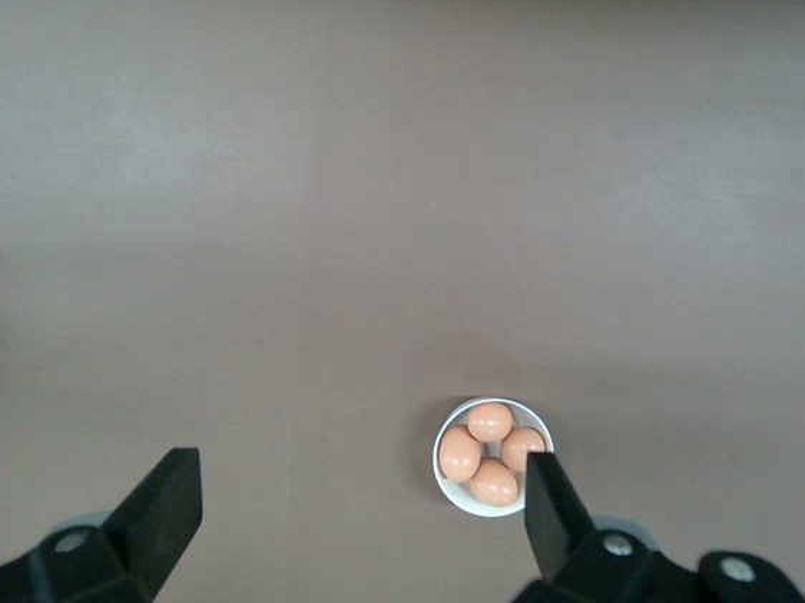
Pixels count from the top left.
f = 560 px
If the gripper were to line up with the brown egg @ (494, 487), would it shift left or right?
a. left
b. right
b
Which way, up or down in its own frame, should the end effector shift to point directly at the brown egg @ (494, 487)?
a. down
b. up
a
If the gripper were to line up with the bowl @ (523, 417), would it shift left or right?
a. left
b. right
b
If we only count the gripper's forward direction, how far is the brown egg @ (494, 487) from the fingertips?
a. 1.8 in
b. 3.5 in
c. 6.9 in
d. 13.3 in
d
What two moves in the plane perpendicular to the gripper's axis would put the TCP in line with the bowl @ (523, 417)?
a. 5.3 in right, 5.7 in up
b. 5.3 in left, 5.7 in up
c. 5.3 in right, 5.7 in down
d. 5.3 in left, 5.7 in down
c
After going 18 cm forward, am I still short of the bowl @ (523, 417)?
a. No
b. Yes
b
